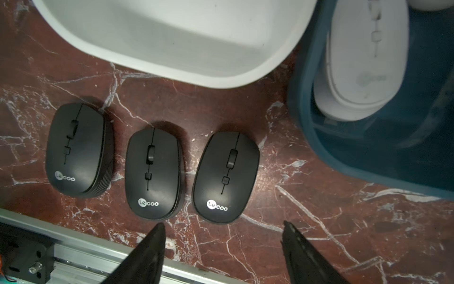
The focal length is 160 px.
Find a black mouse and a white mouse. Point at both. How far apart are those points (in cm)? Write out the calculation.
Black mouse: at (226, 175), depth ≈ 15.2 cm
White mouse: at (366, 53), depth ≈ 11.5 cm
Difference across the image ≈ 13.5 cm
Depth difference = 15.2 − 11.5 = 3.7 cm
Total distance = √(difference across the image² + depth difference²) = √(13.5² + 3.7²) = 14.0 cm
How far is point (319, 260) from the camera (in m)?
0.066
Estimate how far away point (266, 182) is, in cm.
17.9
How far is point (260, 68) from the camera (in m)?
0.091
